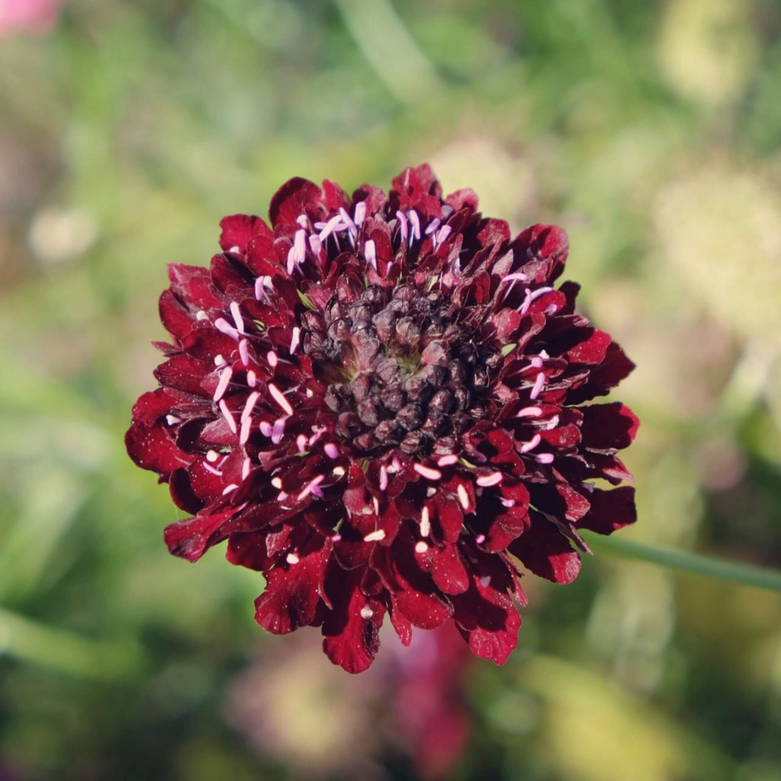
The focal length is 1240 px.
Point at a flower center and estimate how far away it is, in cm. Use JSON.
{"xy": [399, 369], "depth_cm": 12.2}
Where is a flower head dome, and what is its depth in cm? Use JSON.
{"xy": [387, 415], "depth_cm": 12.0}
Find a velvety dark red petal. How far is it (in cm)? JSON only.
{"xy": [351, 622], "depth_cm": 12.1}
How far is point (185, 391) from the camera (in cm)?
12.2
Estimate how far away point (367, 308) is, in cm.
12.4
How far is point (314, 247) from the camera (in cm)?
12.4
